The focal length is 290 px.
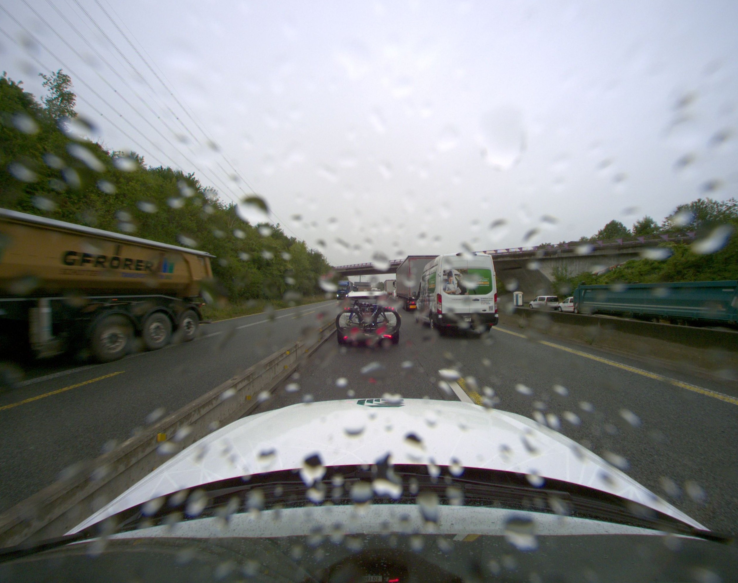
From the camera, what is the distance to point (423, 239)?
63.5 feet

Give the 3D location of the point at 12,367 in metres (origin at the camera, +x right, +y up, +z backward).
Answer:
(-5.88, -1.24, -4.90)

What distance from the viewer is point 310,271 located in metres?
56.0

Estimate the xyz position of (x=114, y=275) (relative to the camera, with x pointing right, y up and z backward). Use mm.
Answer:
(-5890, 376, -6798)

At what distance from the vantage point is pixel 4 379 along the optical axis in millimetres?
4958

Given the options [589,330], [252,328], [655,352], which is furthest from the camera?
[252,328]

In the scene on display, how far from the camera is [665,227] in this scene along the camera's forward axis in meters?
46.6

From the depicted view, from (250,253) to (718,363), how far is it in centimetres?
3490

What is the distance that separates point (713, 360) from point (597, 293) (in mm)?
8161

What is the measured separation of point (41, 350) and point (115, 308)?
164cm

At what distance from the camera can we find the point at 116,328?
283 inches

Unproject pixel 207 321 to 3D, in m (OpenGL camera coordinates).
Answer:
(-5.76, -1.06, -10.35)

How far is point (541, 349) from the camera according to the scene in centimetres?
733

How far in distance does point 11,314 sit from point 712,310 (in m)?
16.3

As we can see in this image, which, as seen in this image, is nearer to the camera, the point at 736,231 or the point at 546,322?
the point at 546,322

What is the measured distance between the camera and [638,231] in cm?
5029

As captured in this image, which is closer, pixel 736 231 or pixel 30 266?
pixel 30 266

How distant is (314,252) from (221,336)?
56.1 m

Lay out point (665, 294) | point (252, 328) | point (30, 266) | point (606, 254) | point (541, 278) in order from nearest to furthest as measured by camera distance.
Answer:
point (30, 266) → point (665, 294) → point (252, 328) → point (606, 254) → point (541, 278)

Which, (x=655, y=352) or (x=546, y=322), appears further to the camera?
(x=546, y=322)

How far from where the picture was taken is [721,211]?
4220 cm

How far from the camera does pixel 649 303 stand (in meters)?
9.67

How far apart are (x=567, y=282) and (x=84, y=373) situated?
51.6 m
